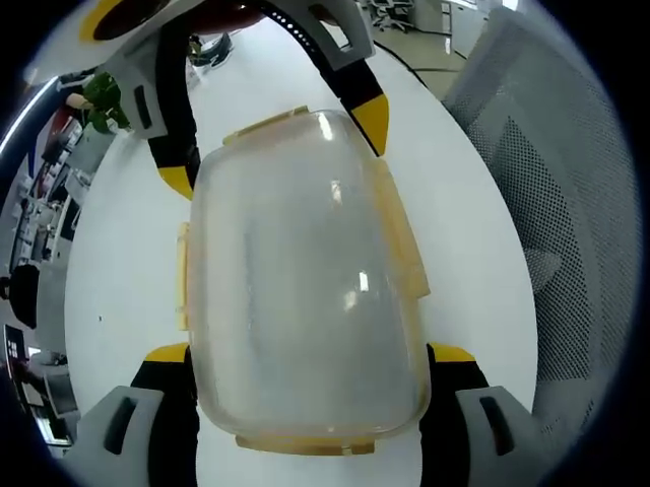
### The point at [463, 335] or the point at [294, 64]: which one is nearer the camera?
Going with the point at [463, 335].

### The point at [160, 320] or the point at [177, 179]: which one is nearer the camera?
Going with the point at [177, 179].

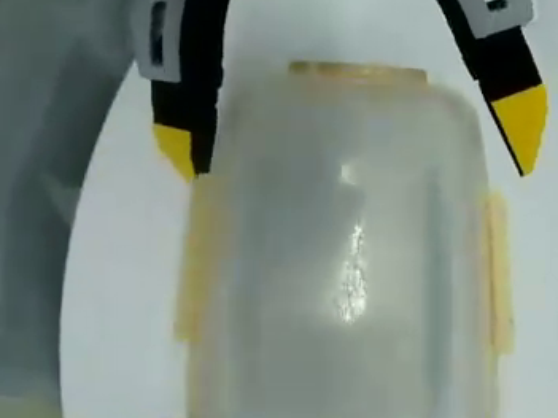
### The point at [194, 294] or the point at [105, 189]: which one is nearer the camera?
Going with the point at [194, 294].

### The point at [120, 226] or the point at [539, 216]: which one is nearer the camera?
Going with the point at [539, 216].

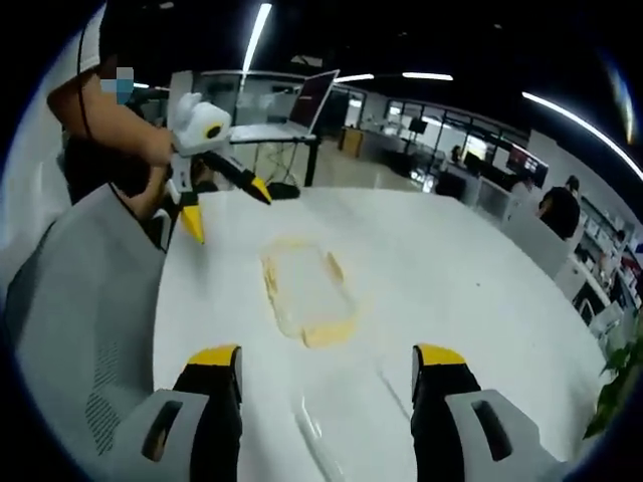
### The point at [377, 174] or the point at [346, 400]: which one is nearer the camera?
Going with the point at [346, 400].

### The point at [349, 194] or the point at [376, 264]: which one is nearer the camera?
Going with the point at [376, 264].

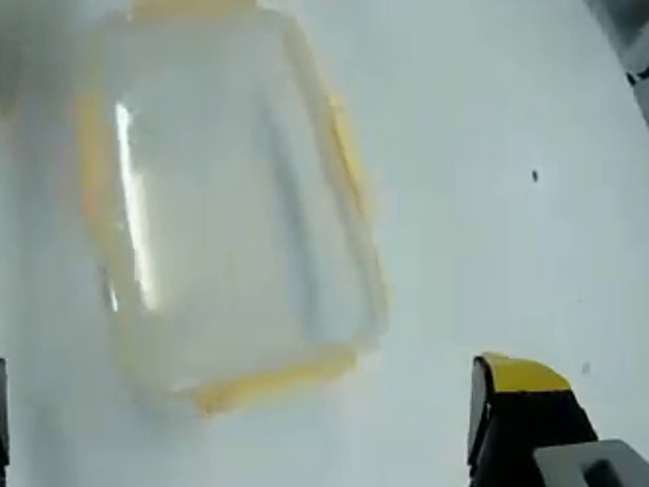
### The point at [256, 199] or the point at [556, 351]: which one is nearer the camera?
Going with the point at [256, 199].

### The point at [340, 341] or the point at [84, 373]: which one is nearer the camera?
Going with the point at [84, 373].

